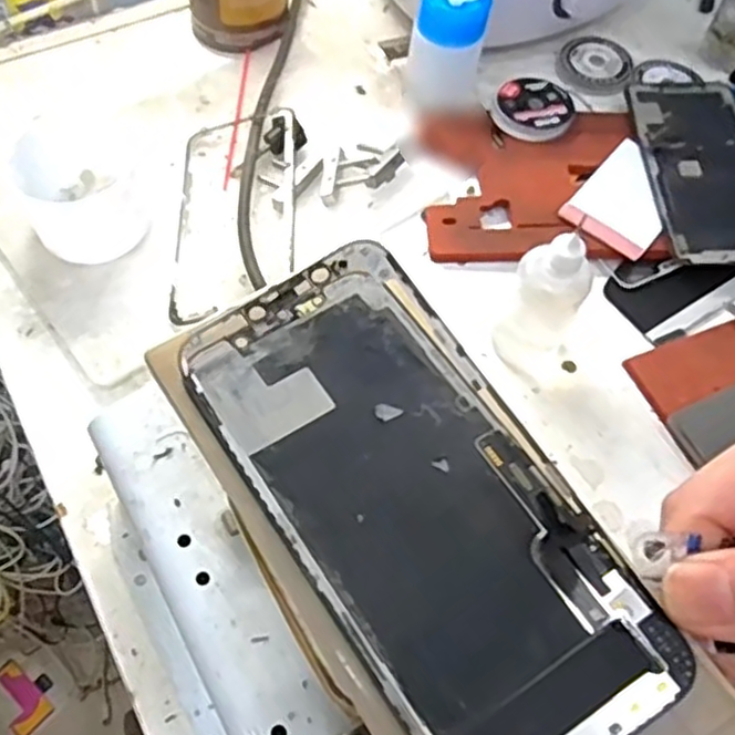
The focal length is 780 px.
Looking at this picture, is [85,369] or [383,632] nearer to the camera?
[383,632]

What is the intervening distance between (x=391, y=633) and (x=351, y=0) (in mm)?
480

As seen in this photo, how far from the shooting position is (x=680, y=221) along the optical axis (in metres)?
0.455

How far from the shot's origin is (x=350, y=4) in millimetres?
546

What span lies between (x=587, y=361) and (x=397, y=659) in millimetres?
267

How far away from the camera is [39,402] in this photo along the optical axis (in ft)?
1.219

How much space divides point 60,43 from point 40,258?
0.183m

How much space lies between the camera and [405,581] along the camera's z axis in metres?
0.196

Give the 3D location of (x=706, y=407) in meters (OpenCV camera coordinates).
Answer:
(0.168, 0.021, 0.402)

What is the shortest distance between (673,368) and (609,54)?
237 millimetres

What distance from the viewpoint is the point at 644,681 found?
0.189 m

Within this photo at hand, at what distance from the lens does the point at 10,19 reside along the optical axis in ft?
1.620

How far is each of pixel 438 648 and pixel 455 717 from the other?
0.016m

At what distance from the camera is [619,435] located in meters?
0.401

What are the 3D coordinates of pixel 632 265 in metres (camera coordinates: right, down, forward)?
(0.146, -0.056, 0.449)

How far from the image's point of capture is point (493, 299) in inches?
16.93

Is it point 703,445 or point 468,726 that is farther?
point 703,445

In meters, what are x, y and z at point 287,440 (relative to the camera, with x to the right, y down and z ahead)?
(-0.022, 0.020, 0.213)

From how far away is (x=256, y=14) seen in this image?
0.503 meters

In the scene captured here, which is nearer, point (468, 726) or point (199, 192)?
point (468, 726)

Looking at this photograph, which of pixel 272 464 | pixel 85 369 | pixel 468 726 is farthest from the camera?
pixel 85 369

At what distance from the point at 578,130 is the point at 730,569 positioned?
1.175ft

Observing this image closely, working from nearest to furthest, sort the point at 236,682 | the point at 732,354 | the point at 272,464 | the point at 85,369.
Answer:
the point at 272,464 < the point at 236,682 < the point at 85,369 < the point at 732,354
